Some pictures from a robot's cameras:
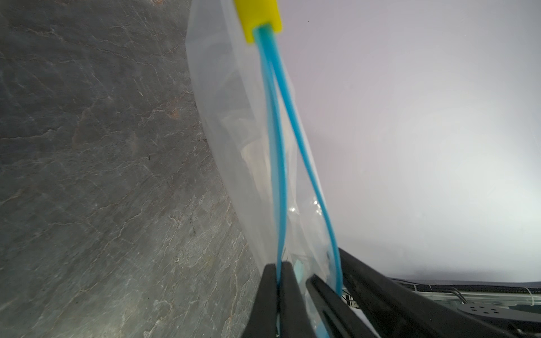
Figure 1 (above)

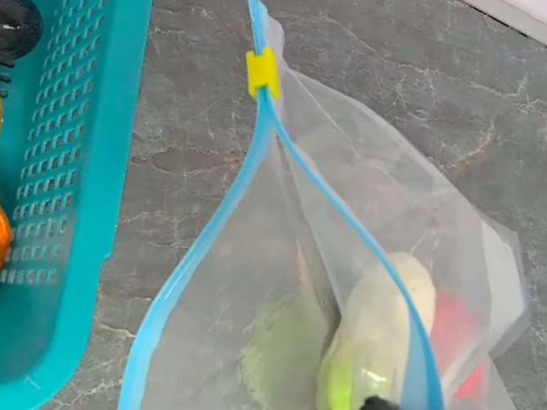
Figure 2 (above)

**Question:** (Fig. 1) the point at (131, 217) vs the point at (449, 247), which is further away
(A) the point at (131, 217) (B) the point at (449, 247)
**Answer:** B

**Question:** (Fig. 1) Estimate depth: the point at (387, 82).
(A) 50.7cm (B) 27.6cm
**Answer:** A

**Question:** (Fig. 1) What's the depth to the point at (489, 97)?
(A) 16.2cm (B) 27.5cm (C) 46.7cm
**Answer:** C

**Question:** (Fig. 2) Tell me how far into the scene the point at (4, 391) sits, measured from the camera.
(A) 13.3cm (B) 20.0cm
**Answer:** B

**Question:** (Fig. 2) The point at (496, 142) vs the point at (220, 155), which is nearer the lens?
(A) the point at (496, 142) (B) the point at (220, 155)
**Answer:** B

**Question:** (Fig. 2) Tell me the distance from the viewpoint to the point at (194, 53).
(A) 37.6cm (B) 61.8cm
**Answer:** A

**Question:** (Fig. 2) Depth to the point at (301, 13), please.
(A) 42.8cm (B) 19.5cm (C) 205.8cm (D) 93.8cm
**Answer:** A

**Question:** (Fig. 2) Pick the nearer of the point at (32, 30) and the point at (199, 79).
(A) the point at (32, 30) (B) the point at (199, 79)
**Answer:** A

